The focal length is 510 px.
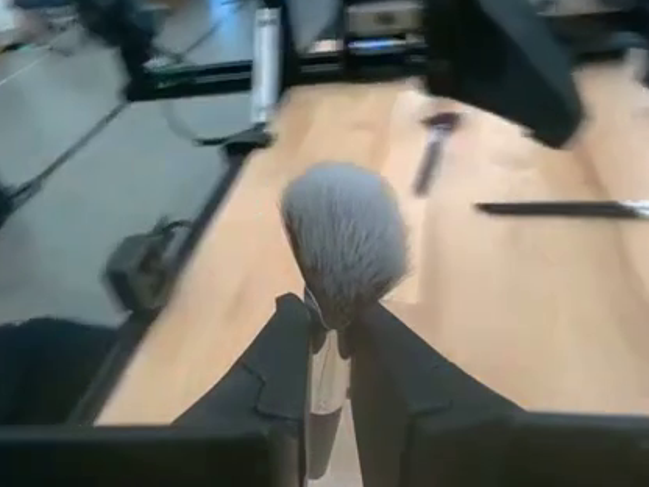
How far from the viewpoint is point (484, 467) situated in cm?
4.9

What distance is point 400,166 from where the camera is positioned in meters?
0.501

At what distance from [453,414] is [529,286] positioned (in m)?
0.321

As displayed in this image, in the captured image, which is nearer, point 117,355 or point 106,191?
point 117,355

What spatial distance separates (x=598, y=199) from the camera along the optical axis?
0.420 m

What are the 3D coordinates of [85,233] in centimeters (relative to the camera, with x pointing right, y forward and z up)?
(-97.8, 198.1, 4.1)

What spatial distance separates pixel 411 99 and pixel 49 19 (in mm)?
5332

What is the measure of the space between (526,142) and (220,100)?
423mm

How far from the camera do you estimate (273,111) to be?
64.3cm

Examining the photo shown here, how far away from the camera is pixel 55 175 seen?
2436 mm

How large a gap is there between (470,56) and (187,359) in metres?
0.264

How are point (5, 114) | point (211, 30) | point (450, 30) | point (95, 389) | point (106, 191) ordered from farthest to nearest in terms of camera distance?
1. point (211, 30)
2. point (5, 114)
3. point (106, 191)
4. point (95, 389)
5. point (450, 30)

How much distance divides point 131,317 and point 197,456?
1.209 feet

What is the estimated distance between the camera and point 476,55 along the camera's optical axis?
0.604 ft

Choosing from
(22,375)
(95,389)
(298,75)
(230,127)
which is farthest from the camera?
(298,75)

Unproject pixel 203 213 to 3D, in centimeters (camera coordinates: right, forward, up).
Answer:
(-11.9, 48.6, 3.0)

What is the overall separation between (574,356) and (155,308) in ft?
0.925

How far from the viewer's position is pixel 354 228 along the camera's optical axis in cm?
8.8

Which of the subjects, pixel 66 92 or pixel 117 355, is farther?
pixel 66 92

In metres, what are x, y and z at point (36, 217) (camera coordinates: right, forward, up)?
(-1.285, 2.142, 0.114)

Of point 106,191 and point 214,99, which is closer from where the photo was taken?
point 214,99

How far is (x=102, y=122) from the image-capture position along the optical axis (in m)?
2.913

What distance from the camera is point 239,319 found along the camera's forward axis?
14.63 inches
